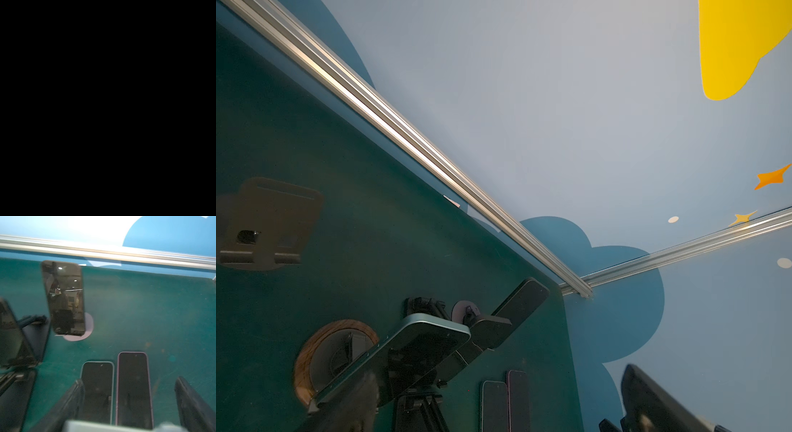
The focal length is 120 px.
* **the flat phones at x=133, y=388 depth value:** 26.6cm
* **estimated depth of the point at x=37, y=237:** 44.1cm
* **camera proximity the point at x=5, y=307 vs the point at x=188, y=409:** the point at x=188, y=409
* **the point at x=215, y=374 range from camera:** 26.7cm
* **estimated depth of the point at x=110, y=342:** 32.3cm
